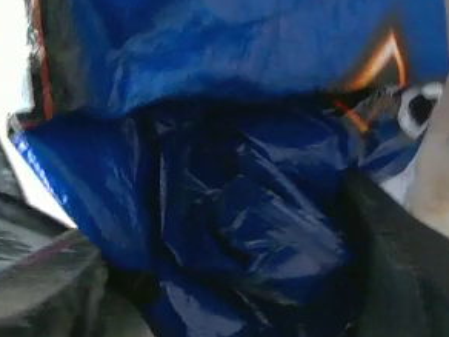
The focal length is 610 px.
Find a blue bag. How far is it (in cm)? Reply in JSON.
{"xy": [240, 40], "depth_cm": 10.8}
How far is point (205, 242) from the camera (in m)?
0.108
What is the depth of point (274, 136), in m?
0.113
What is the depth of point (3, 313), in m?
0.065
